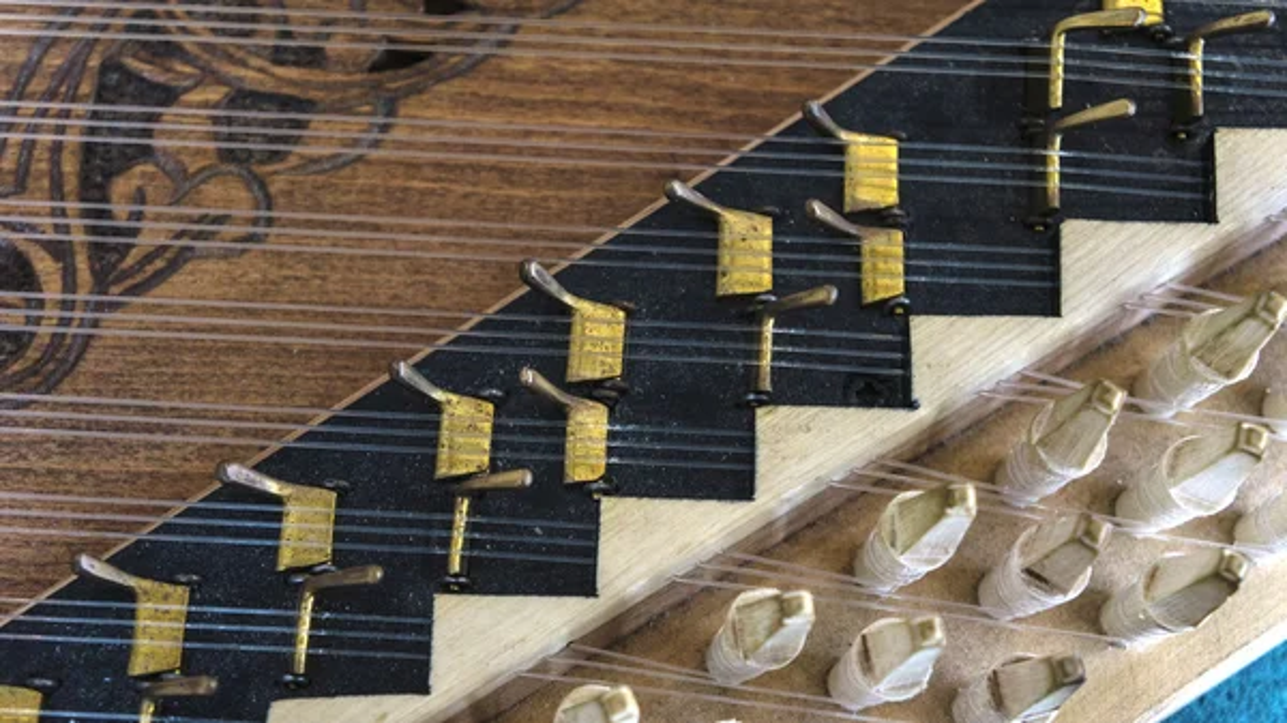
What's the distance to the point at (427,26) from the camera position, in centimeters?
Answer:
32.9 centimeters
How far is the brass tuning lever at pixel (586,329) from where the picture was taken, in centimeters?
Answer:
30.1 centimeters
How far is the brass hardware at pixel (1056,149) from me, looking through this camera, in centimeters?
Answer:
30.8 centimeters
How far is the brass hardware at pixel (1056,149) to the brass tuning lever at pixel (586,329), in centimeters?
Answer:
7.4 centimeters
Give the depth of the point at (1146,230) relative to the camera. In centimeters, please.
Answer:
30.4 centimeters
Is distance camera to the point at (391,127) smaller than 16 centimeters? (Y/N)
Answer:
N
